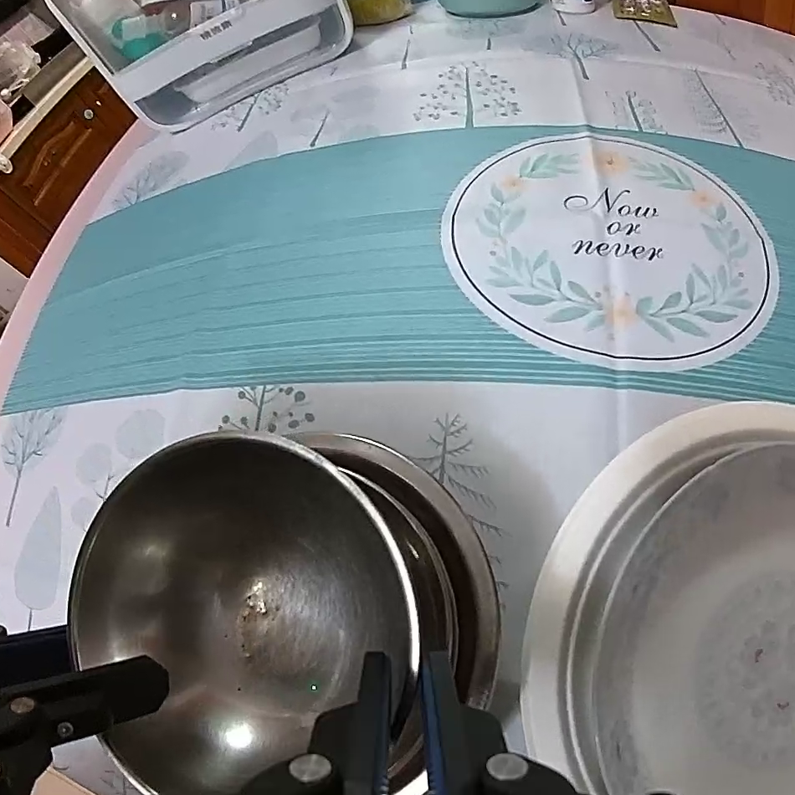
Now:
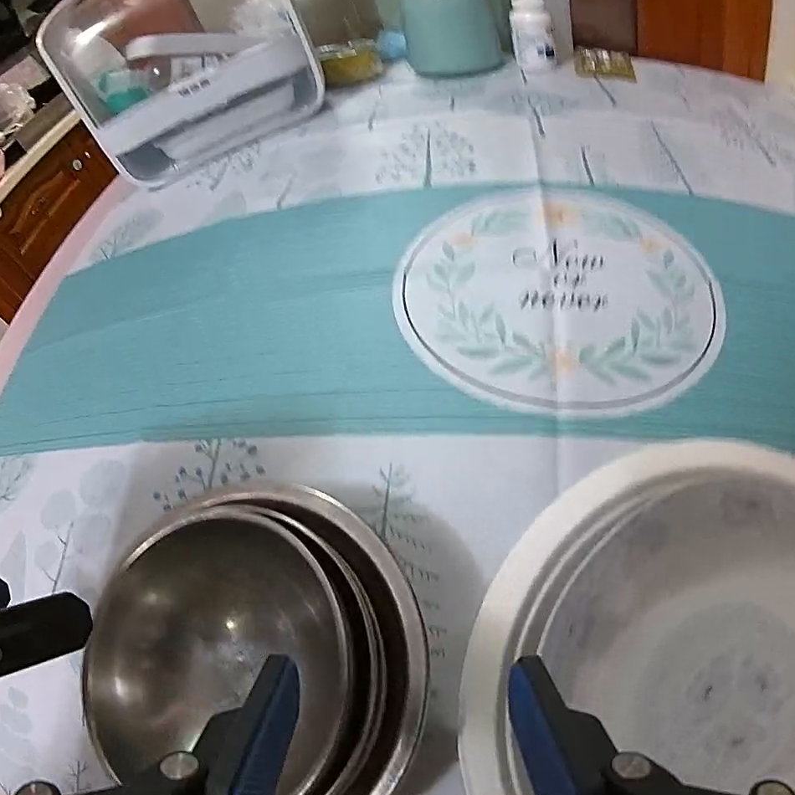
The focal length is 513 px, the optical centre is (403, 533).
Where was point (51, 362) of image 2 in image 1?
[77, 312]
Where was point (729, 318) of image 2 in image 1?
[782, 279]
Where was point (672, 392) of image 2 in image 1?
[728, 351]
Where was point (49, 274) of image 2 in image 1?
[69, 224]
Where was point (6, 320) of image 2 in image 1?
[25, 273]
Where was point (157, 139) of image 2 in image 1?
[178, 82]
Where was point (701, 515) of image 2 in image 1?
[760, 481]
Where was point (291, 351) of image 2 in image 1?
[337, 295]
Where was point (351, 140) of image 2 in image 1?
[386, 79]
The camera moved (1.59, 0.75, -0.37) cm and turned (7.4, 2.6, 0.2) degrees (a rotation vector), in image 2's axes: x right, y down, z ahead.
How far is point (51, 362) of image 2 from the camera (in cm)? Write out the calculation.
In image 1: (77, 312)
Lens distortion: too large to triangulate
Depth ~ 35.9 cm
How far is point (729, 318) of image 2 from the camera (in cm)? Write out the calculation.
In image 1: (782, 279)
Lens distortion: too large to triangulate
Depth ~ 23.5 cm
